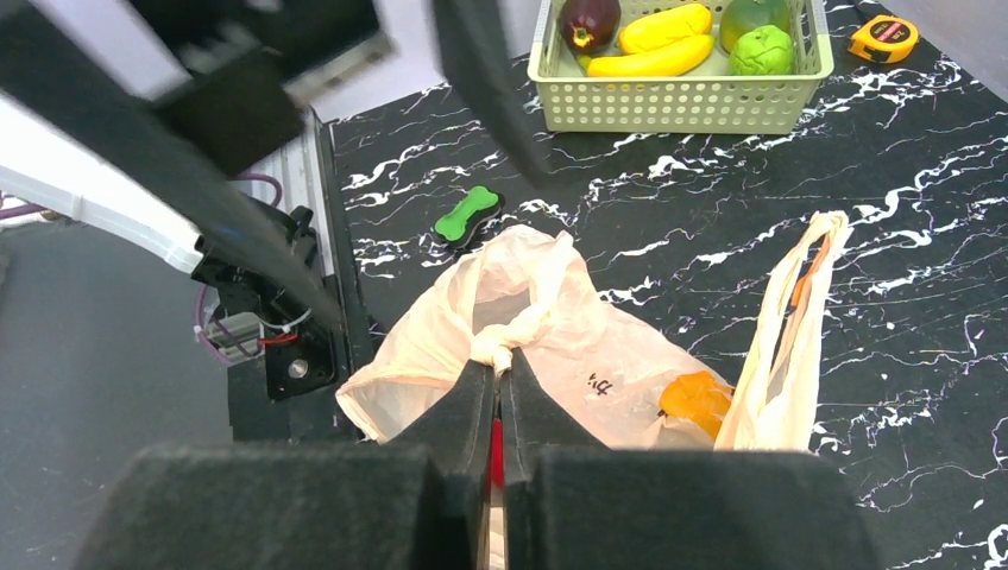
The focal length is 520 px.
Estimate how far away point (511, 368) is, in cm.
12.4
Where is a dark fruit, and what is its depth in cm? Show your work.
Location: (586, 26)
Endpoints: (559, 27), (617, 27)
Span in pixels = 617 - 559 = 58 px
Real span: about 7.0 cm
Depth = focal length * real span / span in pixels = 520 * 7.0 / 58 = 62.8 cm
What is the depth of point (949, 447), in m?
0.390
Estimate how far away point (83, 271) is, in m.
0.627
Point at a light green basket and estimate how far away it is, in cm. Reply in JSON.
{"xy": [701, 101], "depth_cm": 53.2}
